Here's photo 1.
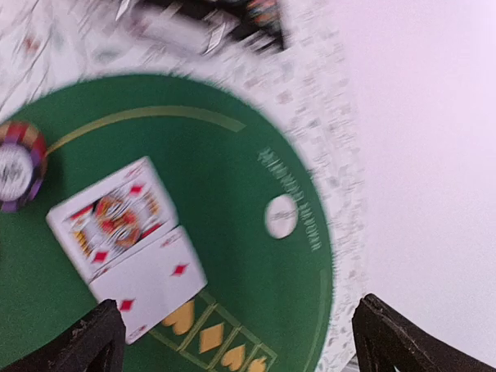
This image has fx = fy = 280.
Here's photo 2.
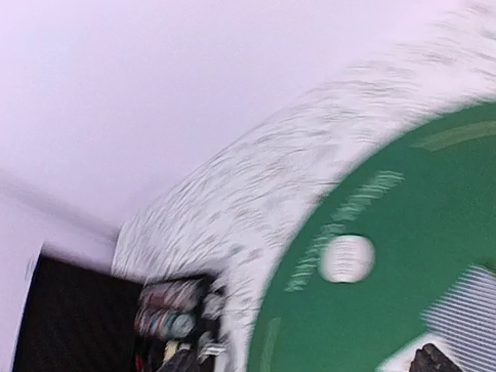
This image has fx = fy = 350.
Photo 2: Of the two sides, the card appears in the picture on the right.
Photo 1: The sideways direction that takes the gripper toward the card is left.
